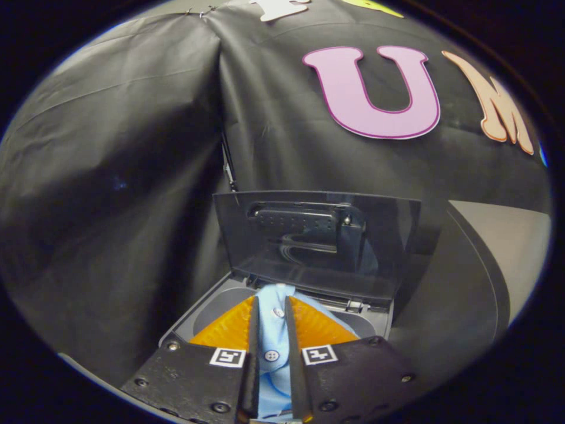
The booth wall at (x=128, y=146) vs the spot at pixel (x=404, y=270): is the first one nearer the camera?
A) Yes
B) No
B
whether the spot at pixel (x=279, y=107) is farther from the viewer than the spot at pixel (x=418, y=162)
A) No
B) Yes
B
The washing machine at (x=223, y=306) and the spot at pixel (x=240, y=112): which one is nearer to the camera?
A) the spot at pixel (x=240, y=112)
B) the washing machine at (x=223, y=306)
B
